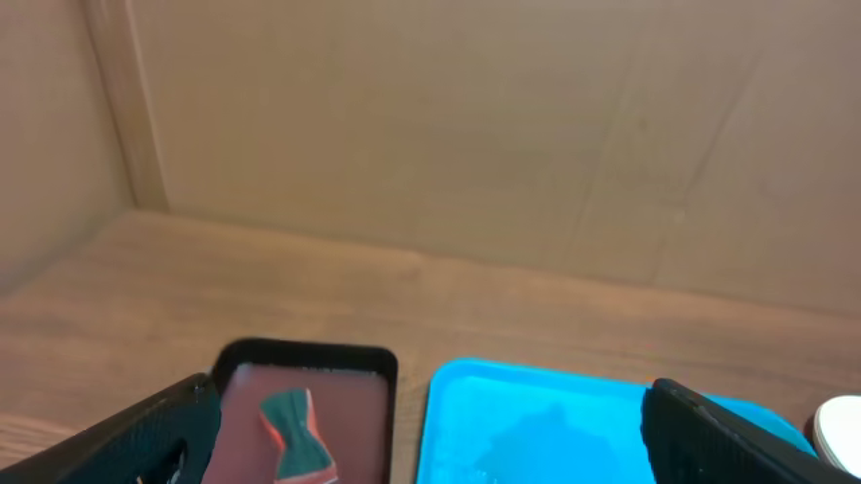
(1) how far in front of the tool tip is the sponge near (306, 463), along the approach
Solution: Around 18.7 cm to go.
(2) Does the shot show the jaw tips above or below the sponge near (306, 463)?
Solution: In the shot, the jaw tips are above the sponge near (306, 463).
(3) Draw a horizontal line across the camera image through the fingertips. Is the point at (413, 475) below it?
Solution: Yes.
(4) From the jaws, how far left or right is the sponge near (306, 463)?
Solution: Looks like 11.1 cm to the left.
